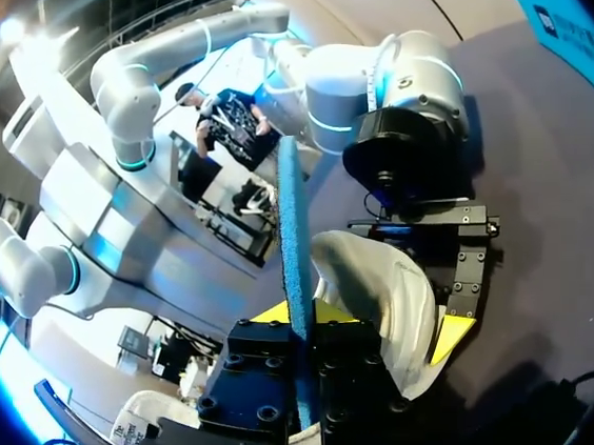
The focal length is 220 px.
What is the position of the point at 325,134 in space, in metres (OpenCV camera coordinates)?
(0.042, -0.131, 0.308)

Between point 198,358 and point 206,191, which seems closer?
point 198,358

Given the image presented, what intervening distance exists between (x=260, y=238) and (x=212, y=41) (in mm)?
2424

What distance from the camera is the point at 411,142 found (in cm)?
10.7

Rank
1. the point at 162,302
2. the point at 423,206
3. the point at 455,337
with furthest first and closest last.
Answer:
1. the point at 162,302
2. the point at 423,206
3. the point at 455,337

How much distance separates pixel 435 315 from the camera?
0.380ft

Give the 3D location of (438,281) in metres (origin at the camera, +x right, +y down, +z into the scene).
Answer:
(0.122, 0.052, 0.159)

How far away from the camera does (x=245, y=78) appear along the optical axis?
5.600 ft

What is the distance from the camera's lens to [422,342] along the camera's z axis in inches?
3.78

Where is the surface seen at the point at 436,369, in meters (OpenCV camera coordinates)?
(0.094, 0.102, 0.104)

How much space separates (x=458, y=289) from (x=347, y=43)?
1.927 m

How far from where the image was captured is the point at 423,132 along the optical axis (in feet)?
0.351

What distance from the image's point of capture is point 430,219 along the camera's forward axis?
0.134 m

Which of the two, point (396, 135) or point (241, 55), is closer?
point (396, 135)

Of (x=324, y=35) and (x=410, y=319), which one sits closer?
(x=410, y=319)

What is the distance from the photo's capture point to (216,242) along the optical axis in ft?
2.495

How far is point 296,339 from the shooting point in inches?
3.28

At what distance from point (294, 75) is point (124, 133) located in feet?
1.097

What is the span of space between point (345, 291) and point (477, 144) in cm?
24.5

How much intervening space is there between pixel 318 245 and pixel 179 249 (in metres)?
0.632

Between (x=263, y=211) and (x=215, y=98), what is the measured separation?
1.213 metres

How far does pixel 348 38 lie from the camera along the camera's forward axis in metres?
1.265

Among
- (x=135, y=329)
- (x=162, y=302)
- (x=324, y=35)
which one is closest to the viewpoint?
(x=162, y=302)
